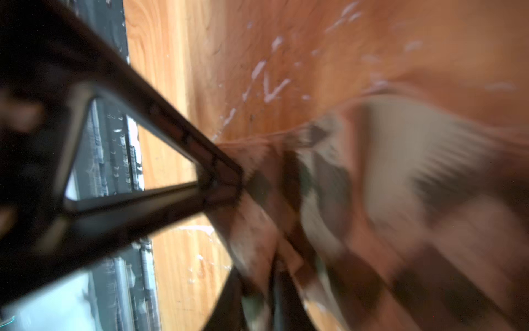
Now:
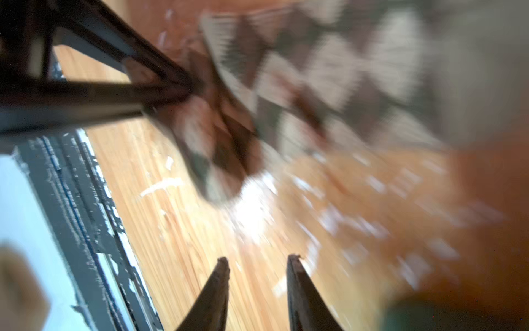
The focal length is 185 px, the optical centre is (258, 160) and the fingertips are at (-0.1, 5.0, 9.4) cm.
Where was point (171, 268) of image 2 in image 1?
[192, 317]
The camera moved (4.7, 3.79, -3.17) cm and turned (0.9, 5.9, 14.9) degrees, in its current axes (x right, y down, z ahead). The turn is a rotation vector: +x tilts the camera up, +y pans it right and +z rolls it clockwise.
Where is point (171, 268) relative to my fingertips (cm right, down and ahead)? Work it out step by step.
In image 1: (192, 317)
Lens distortion: small
With the camera's turn undone = (192, 317) rotated by (-0.9, -5.9, -14.9) degrees = (215, 342)
Disparity in y = 342 − 268 = 74 px
Pixels from centre = 342 − 160 = 182 px
Depth = (focal length × move down − pixels from centre × move ahead) ÷ disparity = (185 × 3.79 − 182 × (-3.17)) ÷ 74 = (701.15 − (-576.94)) ÷ 74 = 1278.09 ÷ 74 = 17.3 cm
Right of the camera ≈ -8.2 cm
Down from the camera ≈ 9.4 cm
From the fingertips = (right, down, depth) − fingertips = (-8.2, 9.4, 17.3) − (-0.1, 5.0, 9.4) = (-8.1, 4.4, 7.9) cm
Would the fingertips close on that exact spot? no
